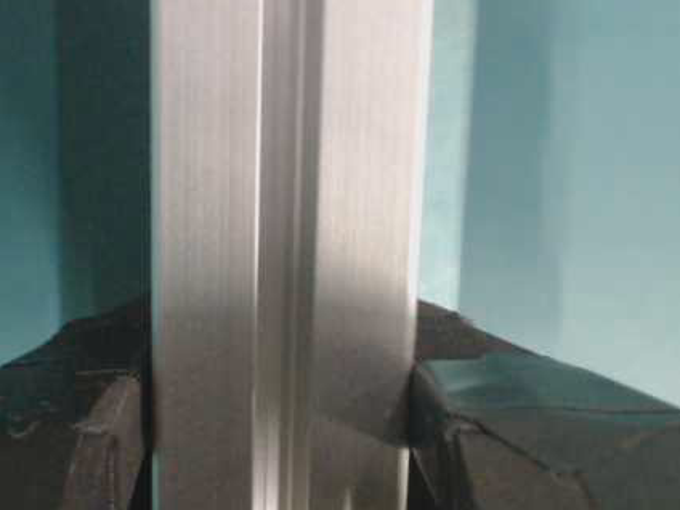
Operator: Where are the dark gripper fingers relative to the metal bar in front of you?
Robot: They are at the bottom of the view, one on each side of the metal bar.
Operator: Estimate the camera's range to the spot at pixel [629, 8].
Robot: 149 mm
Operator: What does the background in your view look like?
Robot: It is a plain, blue-green backdrop, darker on the left and paler on the right.
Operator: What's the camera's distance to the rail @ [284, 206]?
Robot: 113 mm
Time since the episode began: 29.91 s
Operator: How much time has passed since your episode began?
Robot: 29.91 s
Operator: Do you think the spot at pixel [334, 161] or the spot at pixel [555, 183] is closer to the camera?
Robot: the spot at pixel [334, 161]
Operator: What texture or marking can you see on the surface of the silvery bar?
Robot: It has a brushed-looking surface with fine streaks and grooves running along its length.
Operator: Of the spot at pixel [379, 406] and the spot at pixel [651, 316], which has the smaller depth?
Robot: the spot at pixel [379, 406]
